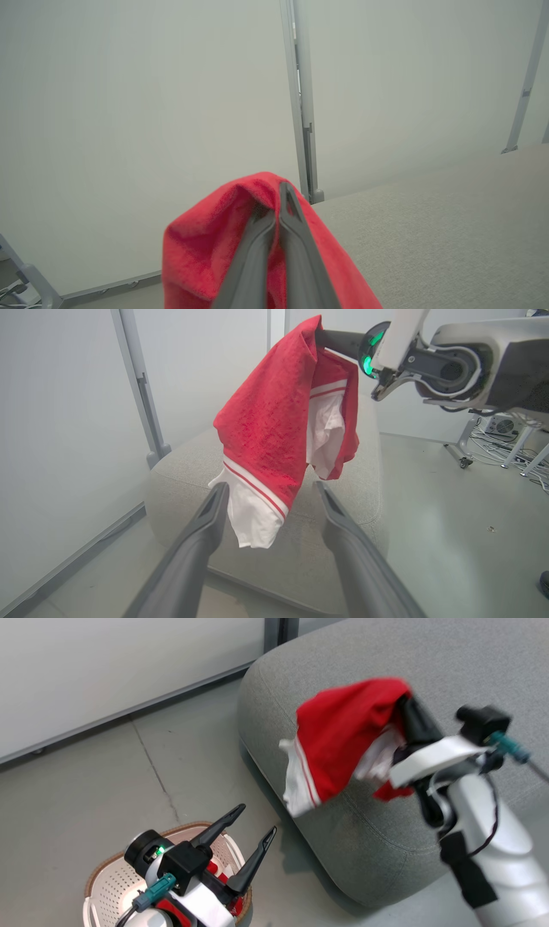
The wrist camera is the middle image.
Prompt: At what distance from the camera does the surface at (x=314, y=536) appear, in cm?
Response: Around 36.7 cm.

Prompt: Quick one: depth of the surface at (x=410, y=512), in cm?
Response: Around 86.6 cm.

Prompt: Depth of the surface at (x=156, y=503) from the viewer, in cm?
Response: Around 48.8 cm.

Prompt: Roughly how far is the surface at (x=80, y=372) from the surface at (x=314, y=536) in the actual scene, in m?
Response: Around 0.697 m.

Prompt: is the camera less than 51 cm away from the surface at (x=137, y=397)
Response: No.

